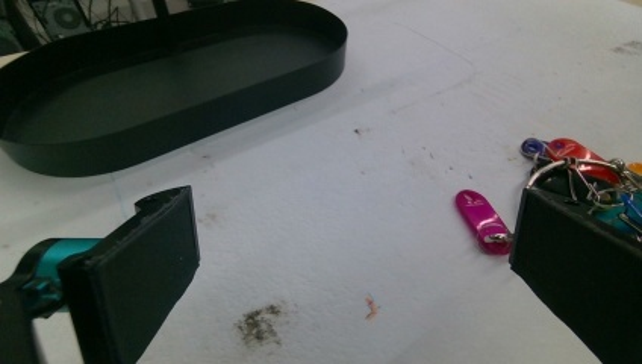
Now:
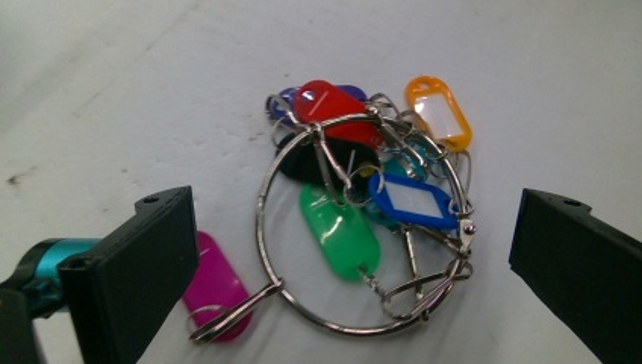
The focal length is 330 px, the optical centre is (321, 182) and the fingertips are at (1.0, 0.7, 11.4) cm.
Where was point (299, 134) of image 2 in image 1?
[556, 161]
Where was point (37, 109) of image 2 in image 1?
[369, 103]
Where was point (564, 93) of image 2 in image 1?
out of view
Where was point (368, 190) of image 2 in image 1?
[617, 199]
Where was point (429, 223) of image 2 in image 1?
out of view
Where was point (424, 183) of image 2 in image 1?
out of view
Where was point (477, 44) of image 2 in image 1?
out of view
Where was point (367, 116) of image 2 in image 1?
[609, 164]
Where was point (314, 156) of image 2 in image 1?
[566, 177]
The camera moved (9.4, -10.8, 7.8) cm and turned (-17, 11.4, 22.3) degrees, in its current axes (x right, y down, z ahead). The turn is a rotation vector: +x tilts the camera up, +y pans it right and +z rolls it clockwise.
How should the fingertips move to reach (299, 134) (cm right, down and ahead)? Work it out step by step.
Same point in image 1: (556, 161)
Lens distortion: small
Corrected for the turn = (556, 161) rotated by (17, -11.4, -22.3) degrees = (444, -9)
Disparity in x = 444 − 299 = 145 px
Pixels from centre = 444 − 321 = 123 px
Depth = (focal length × move right − pixels from centre × move ahead) ÷ disparity = (330 × 9.4 − 123 × 7.8) ÷ 145 = (3102 − 959.4) ÷ 145 = 2142.6 ÷ 145 = 14.8 cm
Right of the camera = (x − centre x) × depth ÷ focal length = (299 − 321) × 14.8 ÷ 330 = -1.0 cm
Down from the camera = (y − centre y) × depth ÷ focal length = (134 − 182) × 14.8 ÷ 330 = -2.2 cm
From the fingertips = (right, down, depth) − fingertips = (-1.0, -2.2, 14.8) − (1.0, 0.7, 11.4) = (-2.0, -2.9, 3.4) cm
Between the fingers? no
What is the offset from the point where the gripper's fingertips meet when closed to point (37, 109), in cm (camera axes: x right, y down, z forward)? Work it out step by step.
Same point in image 1: (369, 103)
Lens distortion: small
Corrected for the turn = (369, 103) rotated by (17, -11.4, -22.3) degrees = (247, -11)
Disparity in x = 247 − 37 = 210 px
Pixels from centre = 247 − 321 = -74 px
Depth = (focal length × move right − pixels from centre × move ahead) ÷ disparity = (330 × 9.4 − (-74) × 7.8) ÷ 210 = (3102 − (-577.2)) ÷ 210 = 3679.2 ÷ 210 = 17.5 cm
Right of the camera ≈ -15.3 cm
Down from the camera ≈ -3.9 cm
From the fingertips = (right, down, depth) − fingertips = (-15.3, -3.9, 17.5) − (1.0, 0.7, 11.4) = (-16.3, -4.6, 6.1) cm
Between the fingers? no
